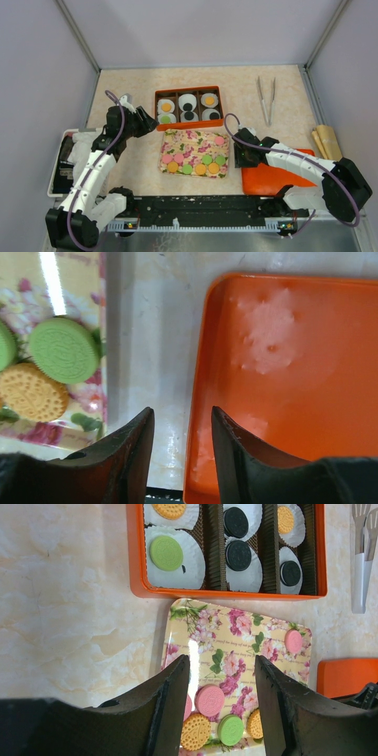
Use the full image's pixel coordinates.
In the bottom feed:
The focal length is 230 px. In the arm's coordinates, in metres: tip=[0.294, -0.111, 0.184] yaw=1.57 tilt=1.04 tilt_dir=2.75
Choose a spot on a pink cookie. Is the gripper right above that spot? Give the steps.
Pink cookie: at (210, 700)
Where the gripper would land: (149, 651)
Offset right in the picture ≈ 0.086 m
Offset up in the picture ≈ -0.071 m
Picture right, in the arm's axes = (cos(yaw), sin(yaw)) = (cos(1.57), sin(1.57)) = (0.001, 1.000)
Picture up, in the arm's axes = (-sin(yaw), cos(yaw)) = (-1.000, 0.001)
Move = offset right · picture right + offset up · picture up = 0.086 · (0.001, 1.000) + (-0.071) · (-1.000, 0.001) = (0.071, 0.086) m
Target = tip + move = (0.294, -0.111) + (0.071, 0.086) = (0.365, -0.025) m
Length of the move = √(0.071² + 0.086²) = 0.112 m
Lined up (within 0.02 m)? 0.112 ≥ 0.02, so no
